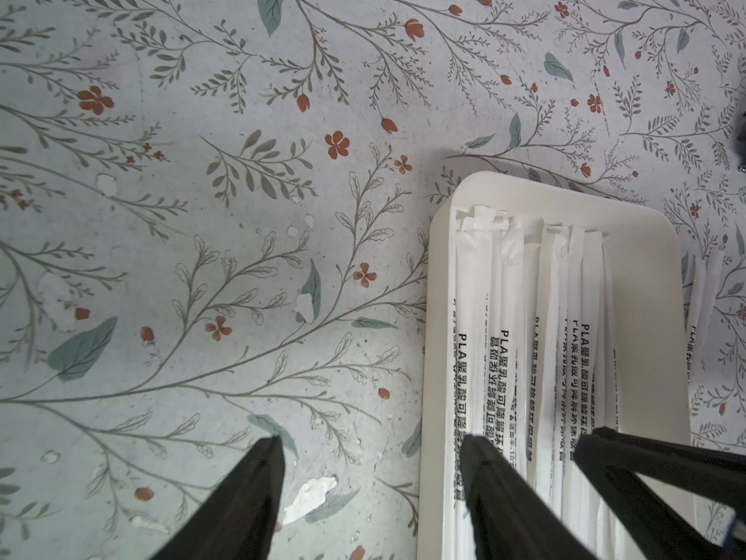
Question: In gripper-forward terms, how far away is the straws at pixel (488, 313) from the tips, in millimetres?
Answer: About 111 millimetres.

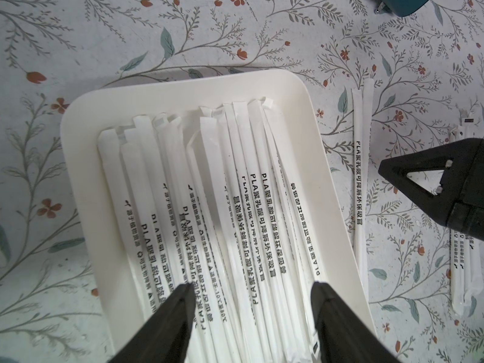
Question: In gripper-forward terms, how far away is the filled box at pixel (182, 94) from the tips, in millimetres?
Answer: About 111 millimetres.

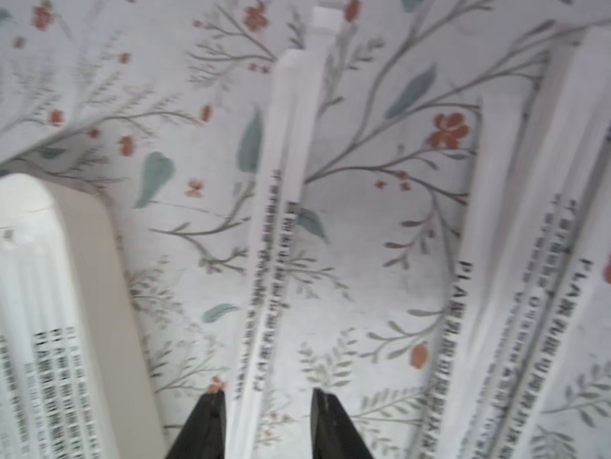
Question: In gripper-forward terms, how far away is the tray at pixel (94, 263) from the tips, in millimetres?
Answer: About 82 millimetres.

